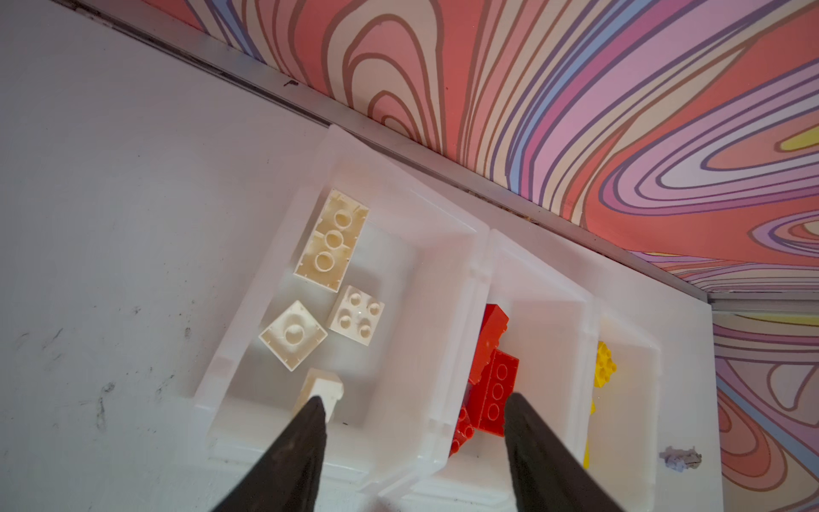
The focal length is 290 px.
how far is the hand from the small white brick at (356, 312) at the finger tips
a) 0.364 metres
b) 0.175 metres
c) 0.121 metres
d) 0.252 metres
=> c
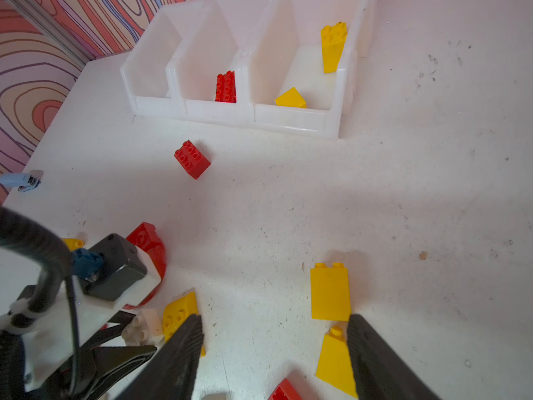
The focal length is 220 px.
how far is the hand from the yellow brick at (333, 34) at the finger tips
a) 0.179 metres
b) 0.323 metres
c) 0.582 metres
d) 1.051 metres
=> b
